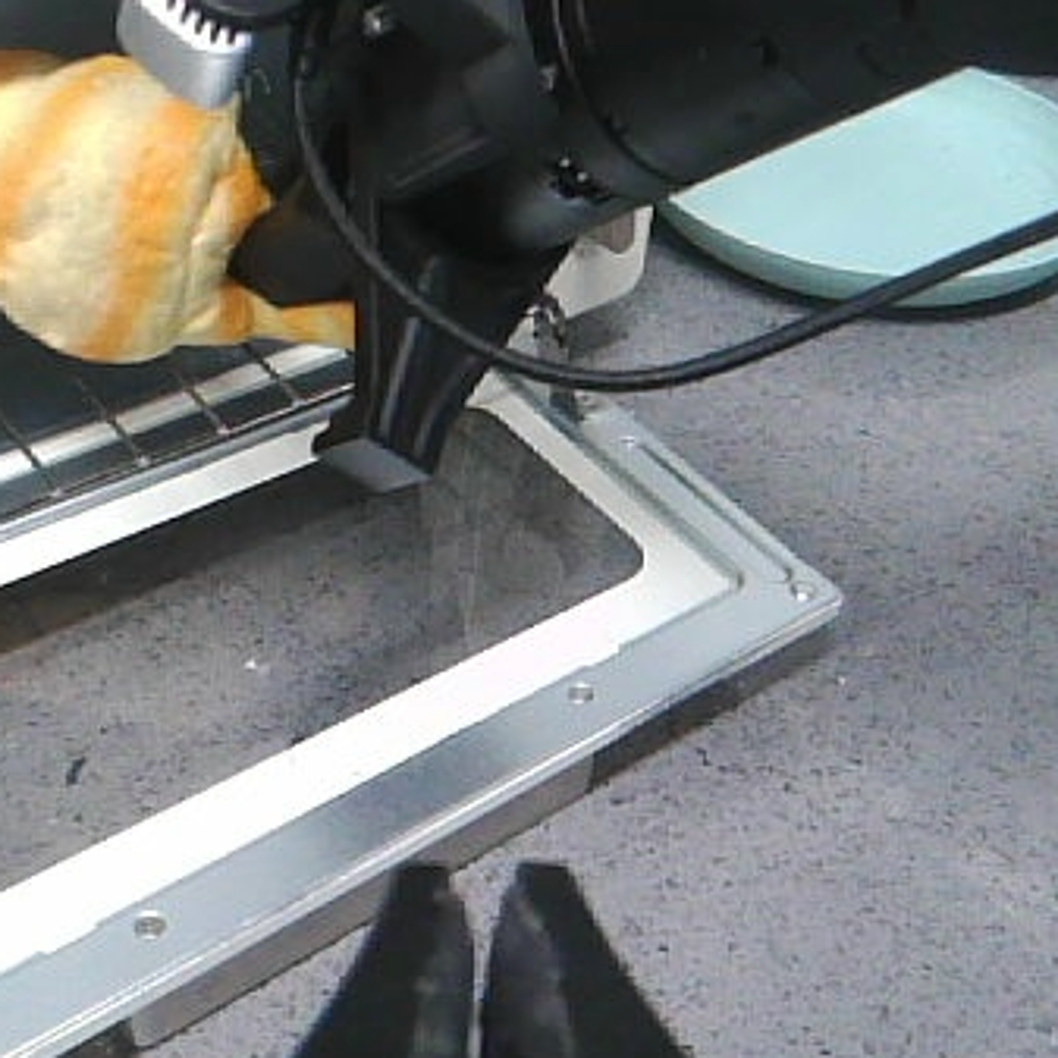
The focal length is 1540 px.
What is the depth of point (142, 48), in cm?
29.1
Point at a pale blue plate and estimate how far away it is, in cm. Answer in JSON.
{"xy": [968, 158], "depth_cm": 67.4}
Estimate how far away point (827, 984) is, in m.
0.368
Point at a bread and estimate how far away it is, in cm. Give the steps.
Pixel: (76, 189)
Endpoints: (62, 351), (83, 59)
Size in pixels = √((83 − 62)² + (351 − 59)²) = 293 px
Real size ≈ 6.9 cm
Distance from the camera = focal length × real size / size in pixels = 1540 × 6.9 / 293 = 36.3 cm
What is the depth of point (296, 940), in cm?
35.7
